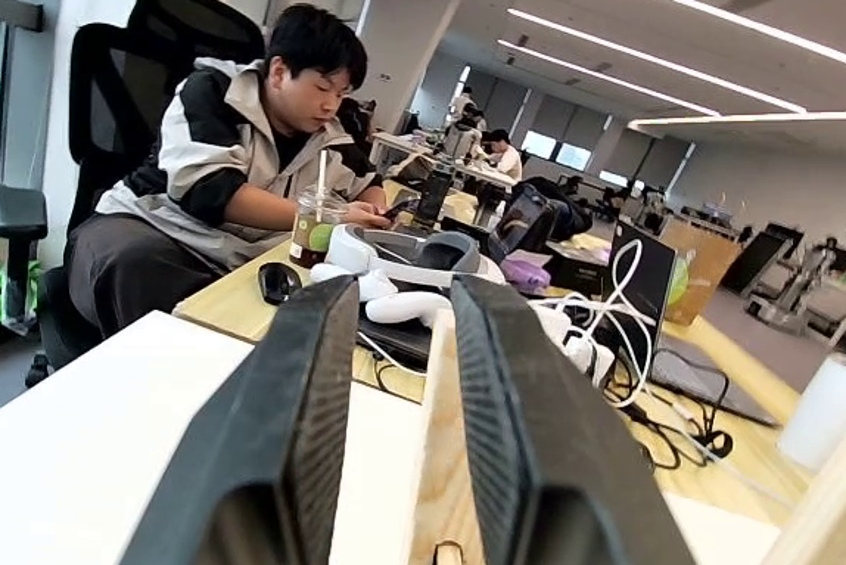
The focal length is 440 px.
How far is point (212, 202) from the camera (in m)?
0.946
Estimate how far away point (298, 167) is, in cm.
108.5
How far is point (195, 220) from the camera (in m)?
0.978
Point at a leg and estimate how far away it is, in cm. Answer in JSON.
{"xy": [128, 270], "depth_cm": 76.8}
